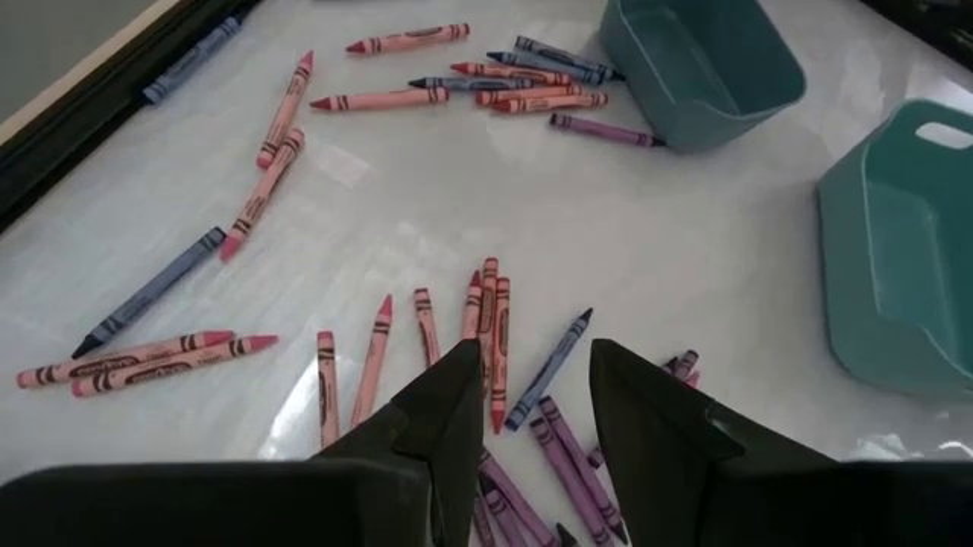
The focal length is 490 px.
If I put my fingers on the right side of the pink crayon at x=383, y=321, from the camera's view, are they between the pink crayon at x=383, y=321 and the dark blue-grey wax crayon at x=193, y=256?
no

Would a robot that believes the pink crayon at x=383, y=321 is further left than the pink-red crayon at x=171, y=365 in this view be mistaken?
yes

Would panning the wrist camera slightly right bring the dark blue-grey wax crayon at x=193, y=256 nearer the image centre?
no

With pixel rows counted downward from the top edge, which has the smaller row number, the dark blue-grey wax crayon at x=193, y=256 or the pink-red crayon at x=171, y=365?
the dark blue-grey wax crayon

